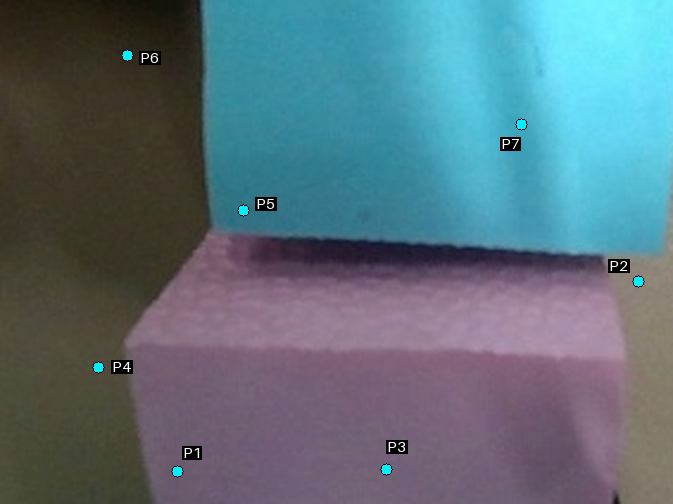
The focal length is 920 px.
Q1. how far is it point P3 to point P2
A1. ~84 mm.

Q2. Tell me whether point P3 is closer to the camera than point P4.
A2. Yes.

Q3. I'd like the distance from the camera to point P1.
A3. ~120 mm.

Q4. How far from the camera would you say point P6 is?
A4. ~172 mm.

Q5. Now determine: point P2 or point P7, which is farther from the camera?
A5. Point P2.

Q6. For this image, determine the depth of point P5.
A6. ~118 mm.

